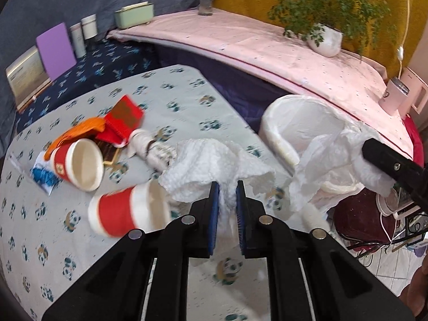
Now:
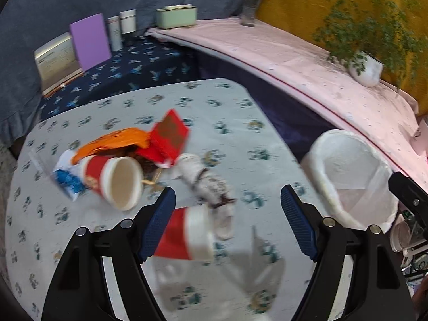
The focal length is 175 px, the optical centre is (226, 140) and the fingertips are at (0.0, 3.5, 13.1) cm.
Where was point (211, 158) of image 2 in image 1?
[163, 134]
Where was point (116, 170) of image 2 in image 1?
[75, 151]
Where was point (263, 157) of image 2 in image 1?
[214, 126]
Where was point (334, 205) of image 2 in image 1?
[293, 163]
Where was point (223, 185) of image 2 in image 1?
[170, 152]
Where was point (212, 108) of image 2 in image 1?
[166, 91]
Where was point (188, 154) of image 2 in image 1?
[138, 130]
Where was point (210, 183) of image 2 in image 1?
[158, 152]
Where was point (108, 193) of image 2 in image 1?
[73, 176]
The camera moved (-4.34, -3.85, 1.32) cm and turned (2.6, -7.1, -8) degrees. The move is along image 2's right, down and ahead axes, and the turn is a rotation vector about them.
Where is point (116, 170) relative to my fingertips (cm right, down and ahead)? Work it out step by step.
In image 1: (75, 151)
Lens distortion: too large to triangulate
Estimated depth ≈ 17.4 cm
Right of the camera ≈ -13.1 cm
Down from the camera ≈ 3.5 cm
Offset = (right, down, depth) - fingertips = (-13.1, 3.5, 17.4) - (0.0, 3.5, 13.1) = (-13.1, 0.0, 4.3) cm
Is that point where the fingertips would close? no
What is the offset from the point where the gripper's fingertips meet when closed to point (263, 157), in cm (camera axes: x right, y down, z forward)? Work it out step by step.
In image 1: (214, 126)
Lens distortion: small
Without the rotation = (214, 126) rotated by (-2.6, 7.1, 8) degrees = (237, 134)
Shift in x = 237 - 263 = -26 px
Pixels from centre = 237 - 226 = 11 px
Depth = (focal length × move right - pixels from centre × move ahead) / shift = (175 × (-4.34) - 11 × 1.32) / (-26) = (-759.5 - 14.52) / (-26) = -774.02 / (-26) = 29.8 cm
Right of the camera = (x - centre x) × depth / focal length = (263 - 226) × 29.8 / 175 = 6.3 cm
Down from the camera = (y - centre y) × depth / focal length = (157 - 140) × 29.8 / 175 = 2.9 cm
Offset = (right, down, depth) - fingertips = (6.3, 2.9, 29.8) - (0.0, 3.5, 13.1) = (6.3, -0.6, 16.7) cm
Is that point where the fingertips would close? no
